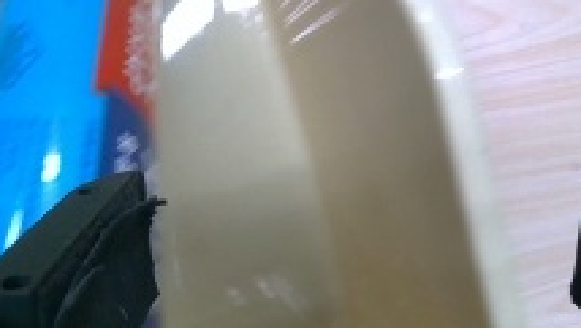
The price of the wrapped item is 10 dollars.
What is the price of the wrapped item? The wrapped item costs 10 dollars.
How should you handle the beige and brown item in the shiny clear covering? Grip gently, avoid tearing the covering.
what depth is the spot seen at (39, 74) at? 0.159 m.
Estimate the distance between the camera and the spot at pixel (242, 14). 0.286 m.
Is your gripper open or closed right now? Your gripper looks open, with its dark fingers far apart at the left and right edges.
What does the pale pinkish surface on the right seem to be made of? It seems to be wood or a wood-look laminate, judging by its streaky grain.
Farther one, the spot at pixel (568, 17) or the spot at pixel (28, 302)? The spot at pixel (568, 17), by depth.
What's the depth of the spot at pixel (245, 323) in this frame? It's roughly 0.297 m from the lens.
